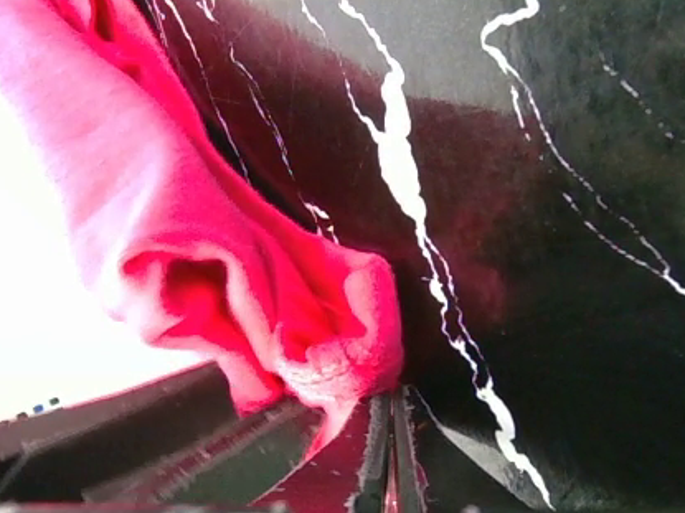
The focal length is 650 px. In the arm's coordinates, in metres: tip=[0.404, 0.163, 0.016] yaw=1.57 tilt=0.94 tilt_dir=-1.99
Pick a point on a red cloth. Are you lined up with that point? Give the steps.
Red cloth: at (187, 258)
Where the gripper would land if lowered straight down: (404, 392)
Offset right in the picture ≈ -0.030 m
Offset up in the picture ≈ 0.034 m
Picture right, in the arm's axes = (cos(yaw), sin(yaw)) = (cos(1.57), sin(1.57)) = (0.001, 1.000)
Picture up, in the arm's axes = (-sin(yaw), cos(yaw)) = (-1.000, 0.001)
Move = offset right × picture right + offset up × picture up = -0.030 × (0.001, 1.000) + 0.034 × (-1.000, 0.001) = (-0.034, -0.030) m
New position = tip + move = (0.404, 0.163) + (-0.034, -0.030) = (0.370, 0.133) m
Length of the move = √((-0.034)² + (-0.030)²) = 0.045 m
Lined up (within 0.02 m)? 0.045 ≥ 0.02, so no
